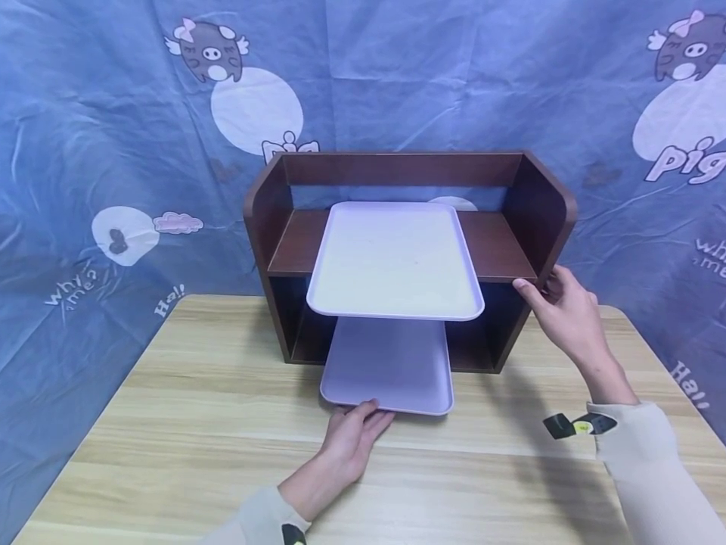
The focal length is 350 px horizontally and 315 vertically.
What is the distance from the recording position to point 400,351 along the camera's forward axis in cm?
65.1

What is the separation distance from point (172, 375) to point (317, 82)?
2.009ft

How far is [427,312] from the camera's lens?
432 millimetres

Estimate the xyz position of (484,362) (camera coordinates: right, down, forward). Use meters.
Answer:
(0.225, 0.186, 0.664)

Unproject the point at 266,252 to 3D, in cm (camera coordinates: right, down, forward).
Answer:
(-14.2, -3.3, 50.8)

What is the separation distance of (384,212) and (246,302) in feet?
1.410

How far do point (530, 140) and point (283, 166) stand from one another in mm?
386

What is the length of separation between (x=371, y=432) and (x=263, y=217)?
39.0 cm

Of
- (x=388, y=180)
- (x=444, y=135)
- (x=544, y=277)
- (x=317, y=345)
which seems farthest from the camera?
(x=317, y=345)

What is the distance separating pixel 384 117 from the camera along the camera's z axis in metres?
0.542

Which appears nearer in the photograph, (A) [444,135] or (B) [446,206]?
(A) [444,135]

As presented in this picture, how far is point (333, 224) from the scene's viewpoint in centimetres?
59.0

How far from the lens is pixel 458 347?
68.5cm

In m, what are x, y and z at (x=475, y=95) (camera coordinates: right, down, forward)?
(0.159, -0.278, 0.507)

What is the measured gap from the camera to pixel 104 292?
591 mm

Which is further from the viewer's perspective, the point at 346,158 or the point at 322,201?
the point at 322,201

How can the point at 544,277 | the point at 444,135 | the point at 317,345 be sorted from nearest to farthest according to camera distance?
the point at 544,277 → the point at 444,135 → the point at 317,345

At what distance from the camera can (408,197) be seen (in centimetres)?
64.4

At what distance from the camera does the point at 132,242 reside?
645 mm

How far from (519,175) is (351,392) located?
0.471 m

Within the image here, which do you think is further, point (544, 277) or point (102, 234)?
point (102, 234)

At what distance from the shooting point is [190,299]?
816mm

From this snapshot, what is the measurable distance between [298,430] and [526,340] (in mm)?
477
